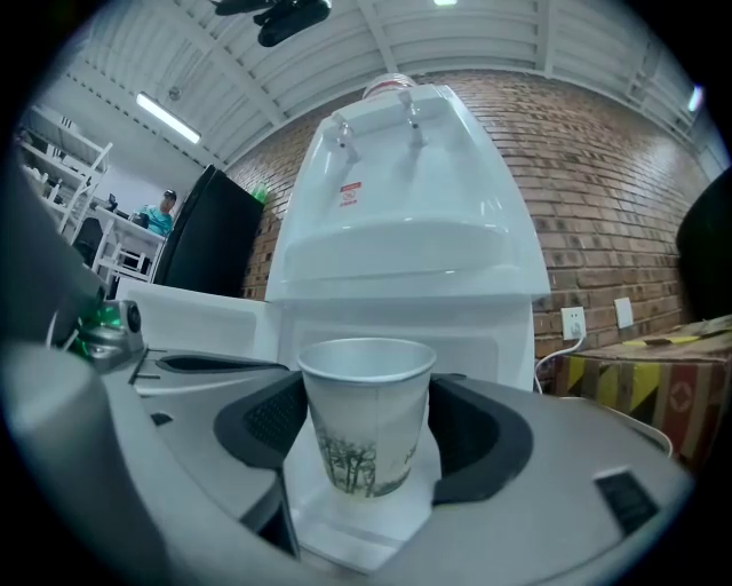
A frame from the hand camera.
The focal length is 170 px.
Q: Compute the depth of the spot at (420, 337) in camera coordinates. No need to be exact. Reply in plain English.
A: Somewhere near 16cm.
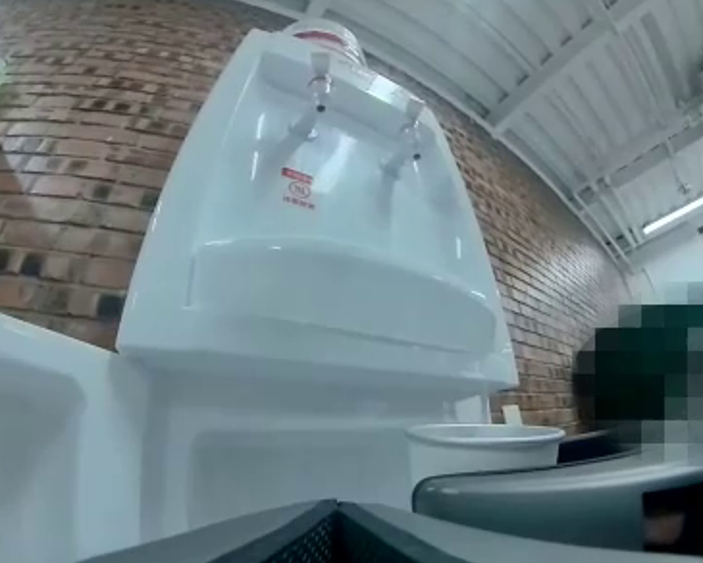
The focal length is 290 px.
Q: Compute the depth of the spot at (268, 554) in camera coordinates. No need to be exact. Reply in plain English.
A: Somewhere near 5cm.
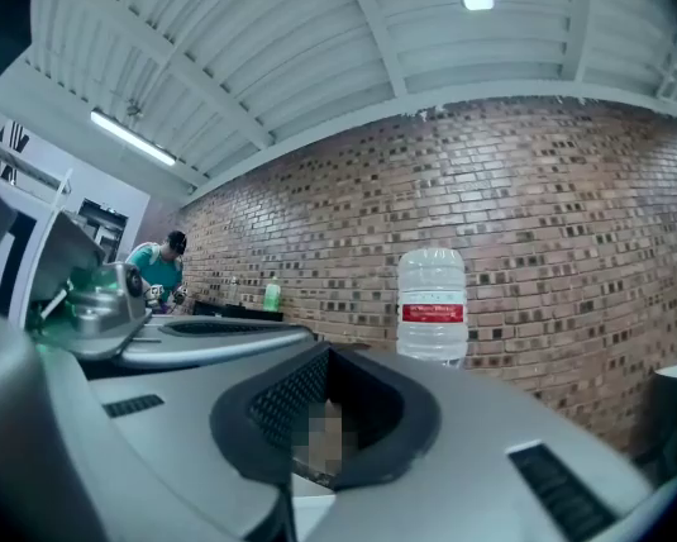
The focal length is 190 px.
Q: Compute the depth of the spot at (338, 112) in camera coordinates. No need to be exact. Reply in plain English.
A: Somewhere near 137cm.
